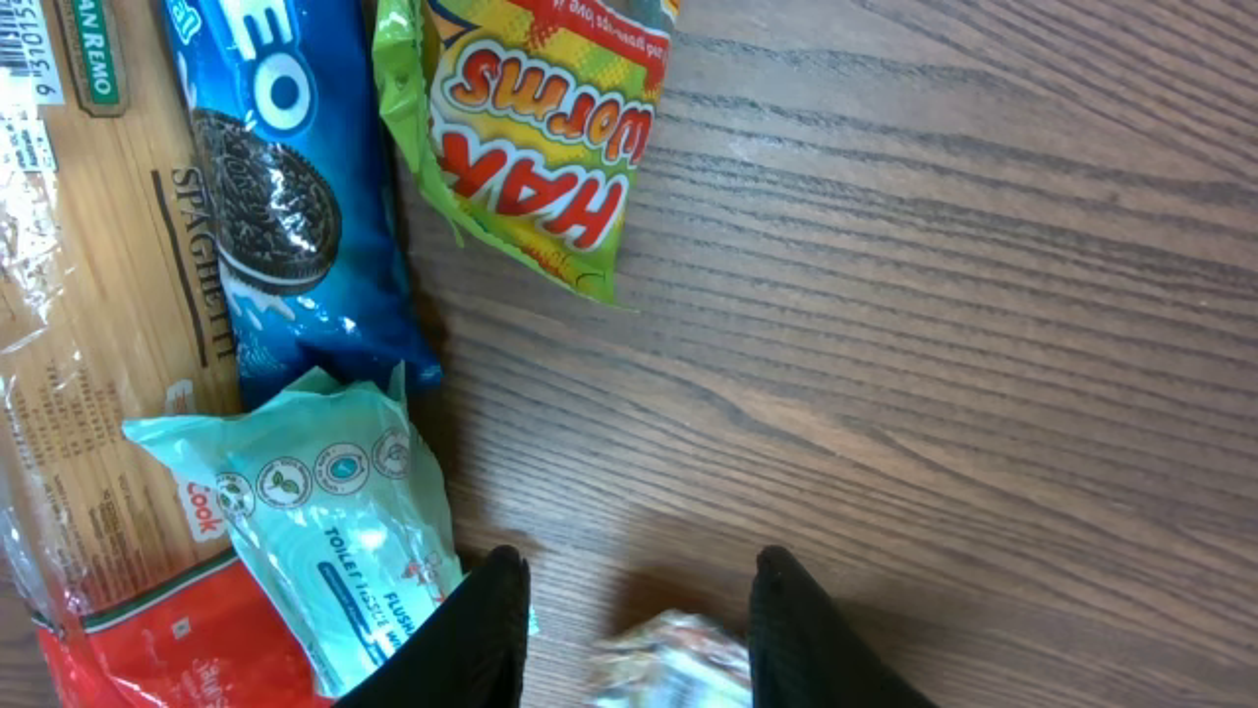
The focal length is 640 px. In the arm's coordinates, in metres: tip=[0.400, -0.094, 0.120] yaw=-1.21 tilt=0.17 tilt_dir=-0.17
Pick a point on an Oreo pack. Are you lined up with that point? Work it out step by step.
Oreo pack: at (268, 56)
Spot straight below the gripper: (598, 339)
Error right in the picture ≈ -0.078 m
Error up in the picture ≈ 0.081 m
Picture right, in the arm's axes = (cos(yaw), sin(yaw)) = (cos(-1.21), sin(-1.21)) = (0.353, -0.936)
Picture up, in the arm's axes = (-sin(yaw), cos(yaw)) = (0.936, 0.353)
Move = error right × picture right + error up × picture up = -0.078 × (0.353, -0.936) + 0.081 × (0.936, 0.353) = (0.048, 0.102) m
New position = tip + move = (0.400, -0.094) + (0.048, 0.102) = (0.448, 0.008) m
Length of the move = √(0.048² + 0.102²) = 0.113 m
Lined up (within 0.02 m)? 0.113 ≥ 0.02, so no
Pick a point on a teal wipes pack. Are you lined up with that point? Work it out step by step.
Teal wipes pack: at (321, 471)
Spot straight below the gripper: (598, 339)
Error right in the picture ≈ -0.077 m
Error up in the picture ≈ -0.023 m
Picture right, in the arm's axes = (cos(yaw), sin(yaw)) = (cos(-1.21), sin(-1.21)) = (0.353, -0.936)
Picture up, in the arm's axes = (-sin(yaw), cos(yaw)) = (0.936, 0.353)
Move = error right × picture right + error up × picture up = -0.077 × (0.353, -0.936) + (-0.023) × (0.936, 0.353) = (-0.049, 0.064) m
New position = tip + move = (0.400, -0.094) + (-0.049, 0.064) = (0.351, -0.030) m
Length of the move = √((-0.049)² + 0.064²) = 0.081 m
Lined up (within 0.02 m)? 0.081 ≥ 0.02, so no
